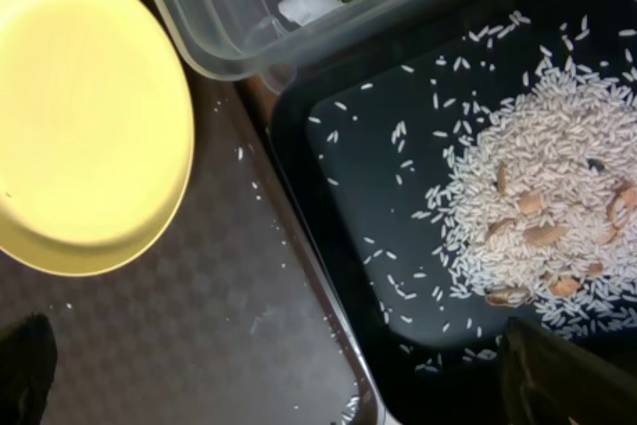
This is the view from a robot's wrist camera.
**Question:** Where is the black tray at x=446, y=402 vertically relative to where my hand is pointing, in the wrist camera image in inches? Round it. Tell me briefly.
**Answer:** That's 5in down, gripper frame.

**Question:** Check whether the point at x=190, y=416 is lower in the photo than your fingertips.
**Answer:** Yep.

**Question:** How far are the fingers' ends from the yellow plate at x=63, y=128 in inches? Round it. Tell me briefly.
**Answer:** About 10in.

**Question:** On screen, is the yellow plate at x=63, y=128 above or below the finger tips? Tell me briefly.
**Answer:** In the picture, the yellow plate at x=63, y=128 is above the finger tips.

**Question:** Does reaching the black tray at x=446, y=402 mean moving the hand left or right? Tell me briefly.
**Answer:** Should be right.

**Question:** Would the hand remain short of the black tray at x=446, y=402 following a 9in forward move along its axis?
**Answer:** nope

